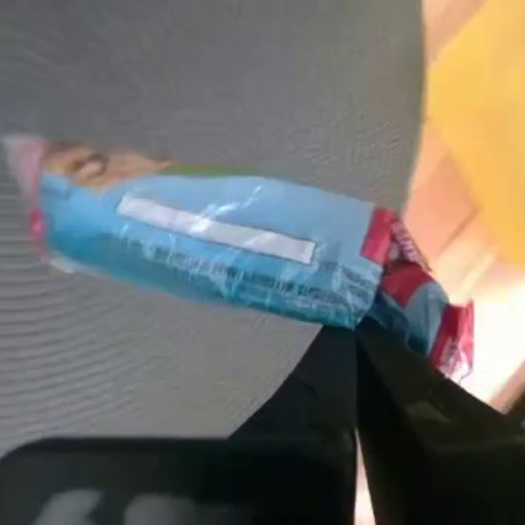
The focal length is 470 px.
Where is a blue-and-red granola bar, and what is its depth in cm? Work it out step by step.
Location: (196, 250)
Opposite edges: (224, 303), (259, 176)
Apparent size = sqrt((259 - 224)**2 + (303 - 176)**2) = 132 px
Real size ~ 2.8 cm
Depth = focal length * real size / apparent size = 470 * 2.8 / 132 = 10.0 cm
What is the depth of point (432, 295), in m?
0.098
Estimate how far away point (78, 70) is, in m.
0.164
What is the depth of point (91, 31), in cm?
16.2
